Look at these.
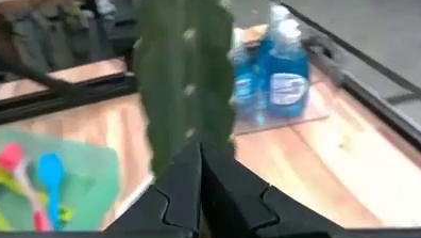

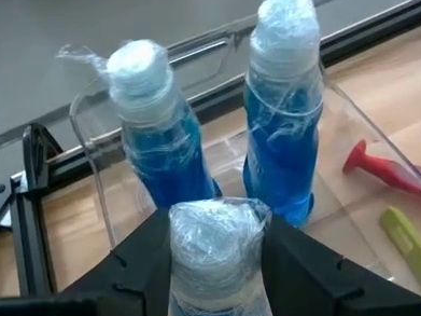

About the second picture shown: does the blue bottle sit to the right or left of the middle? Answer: Right
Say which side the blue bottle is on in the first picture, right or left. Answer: Right
